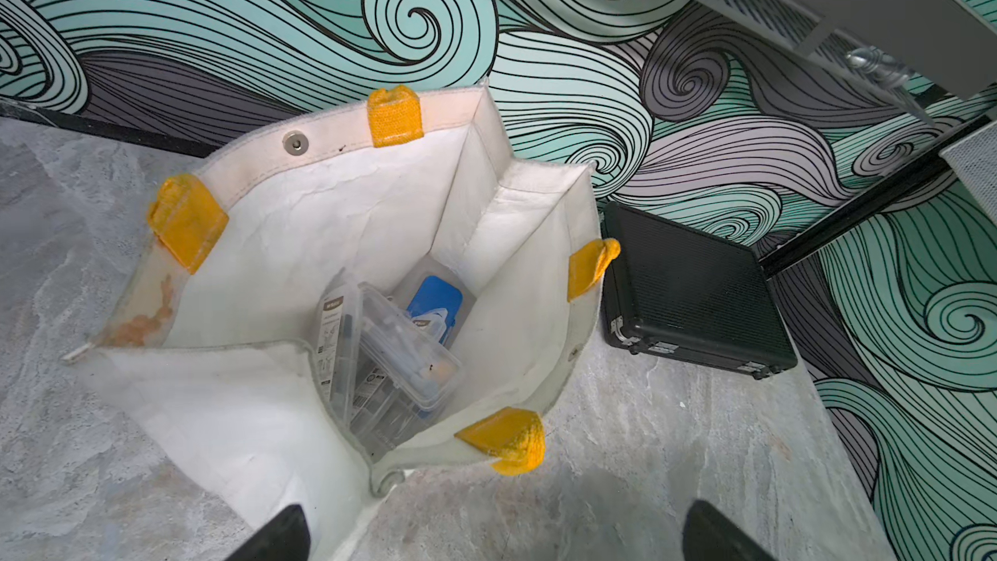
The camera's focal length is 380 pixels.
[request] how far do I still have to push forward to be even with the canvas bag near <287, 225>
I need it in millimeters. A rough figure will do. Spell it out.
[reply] One hundred ninety-four millimetres.
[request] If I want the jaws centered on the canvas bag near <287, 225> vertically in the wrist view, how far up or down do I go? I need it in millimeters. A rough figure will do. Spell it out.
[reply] Ten millimetres up.
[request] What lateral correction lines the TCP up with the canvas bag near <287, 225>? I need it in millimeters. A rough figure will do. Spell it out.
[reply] One hundred forty-three millimetres to the left.
